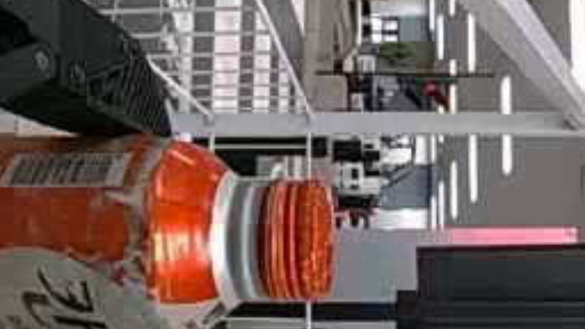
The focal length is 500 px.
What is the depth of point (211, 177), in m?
0.143
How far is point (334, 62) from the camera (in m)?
7.467
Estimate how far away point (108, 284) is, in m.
0.127
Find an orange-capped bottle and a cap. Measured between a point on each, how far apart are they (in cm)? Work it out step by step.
Orange-capped bottle: pixel (110, 241), depth ≈ 12.5 cm
Cap: pixel (295, 257), depth ≈ 13.8 cm
Offset across the image ≈ 4.6 cm
Depth offset = 13.8 - 12.5 = 1.3 cm
Total distance = sqrt(offset across the image^2 + depth offset^2) = sqrt(4.6^2 + 1.3^2) = 4.8 cm
